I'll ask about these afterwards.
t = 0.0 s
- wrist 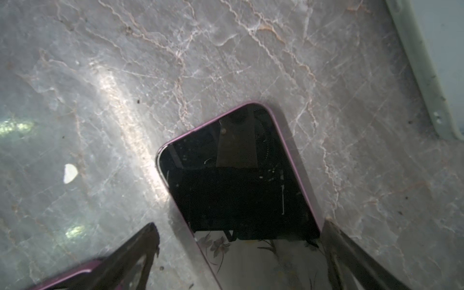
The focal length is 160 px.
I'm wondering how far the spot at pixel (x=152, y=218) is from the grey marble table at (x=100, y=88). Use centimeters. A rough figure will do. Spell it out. Eight centimetres.
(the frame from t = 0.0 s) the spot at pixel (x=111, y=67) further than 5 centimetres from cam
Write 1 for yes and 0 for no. 1
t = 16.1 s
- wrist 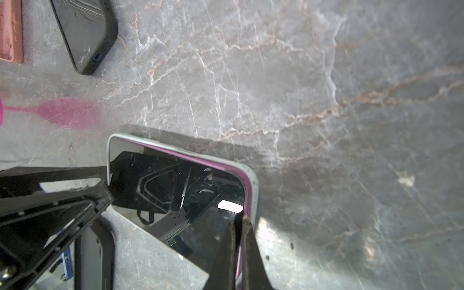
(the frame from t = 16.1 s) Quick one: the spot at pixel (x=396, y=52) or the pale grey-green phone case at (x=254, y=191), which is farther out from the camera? The pale grey-green phone case at (x=254, y=191).
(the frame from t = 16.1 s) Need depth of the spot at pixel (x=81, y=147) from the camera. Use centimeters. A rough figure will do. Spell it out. Twenty centimetres.
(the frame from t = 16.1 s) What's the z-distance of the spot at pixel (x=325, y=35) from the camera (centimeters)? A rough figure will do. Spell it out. Eight centimetres.
